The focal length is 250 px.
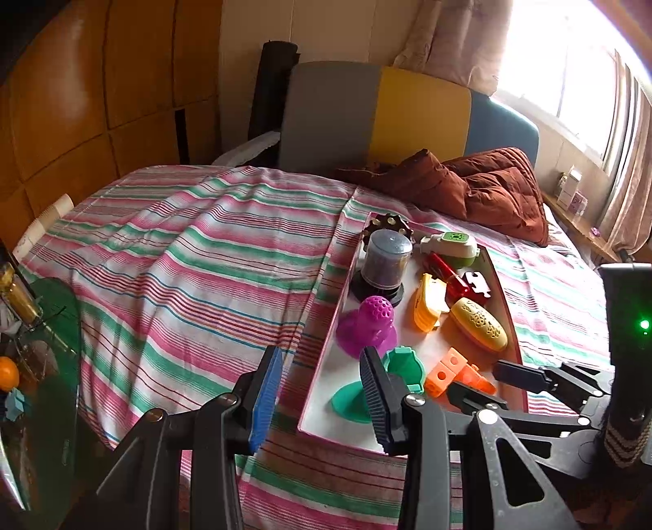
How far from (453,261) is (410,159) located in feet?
0.82

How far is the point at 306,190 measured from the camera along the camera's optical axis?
1.450 feet

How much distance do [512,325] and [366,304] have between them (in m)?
0.17

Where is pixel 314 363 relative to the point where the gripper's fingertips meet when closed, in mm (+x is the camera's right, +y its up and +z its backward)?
(-5, -30, -72)

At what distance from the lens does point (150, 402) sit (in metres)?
0.16

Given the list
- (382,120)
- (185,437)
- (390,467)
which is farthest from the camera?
(382,120)

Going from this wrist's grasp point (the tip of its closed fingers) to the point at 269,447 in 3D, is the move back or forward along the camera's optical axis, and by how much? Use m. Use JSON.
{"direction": "forward", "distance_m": 0.020}

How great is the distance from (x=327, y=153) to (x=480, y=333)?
36.80 inches

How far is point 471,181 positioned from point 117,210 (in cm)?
82.7

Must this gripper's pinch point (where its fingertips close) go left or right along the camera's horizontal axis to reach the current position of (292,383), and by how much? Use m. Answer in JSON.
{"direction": "left", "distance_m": 0.022}

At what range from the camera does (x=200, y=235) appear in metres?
0.33

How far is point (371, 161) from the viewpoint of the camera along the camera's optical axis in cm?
90.3

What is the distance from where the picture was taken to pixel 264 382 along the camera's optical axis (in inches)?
3.51

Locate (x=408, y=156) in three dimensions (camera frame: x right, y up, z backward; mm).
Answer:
(344, 506, -852)

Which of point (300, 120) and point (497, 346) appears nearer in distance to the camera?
point (497, 346)

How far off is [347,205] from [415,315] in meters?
0.23

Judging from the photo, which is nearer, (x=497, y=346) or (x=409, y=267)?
(x=497, y=346)

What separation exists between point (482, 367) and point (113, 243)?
54.1 centimetres

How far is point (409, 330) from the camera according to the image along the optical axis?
0.23m

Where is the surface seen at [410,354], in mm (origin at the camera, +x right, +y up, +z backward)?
(58, -45, -152)

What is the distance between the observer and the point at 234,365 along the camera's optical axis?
0.651 ft

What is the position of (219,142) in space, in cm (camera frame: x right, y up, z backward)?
(-59.0, 83.7, -121.3)

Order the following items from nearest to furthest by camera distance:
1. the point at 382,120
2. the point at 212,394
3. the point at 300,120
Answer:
1. the point at 212,394
2. the point at 382,120
3. the point at 300,120

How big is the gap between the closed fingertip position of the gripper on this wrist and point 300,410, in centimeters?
7.5

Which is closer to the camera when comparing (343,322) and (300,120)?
(343,322)

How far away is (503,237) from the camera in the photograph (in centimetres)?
42.1

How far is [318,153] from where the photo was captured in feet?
3.06
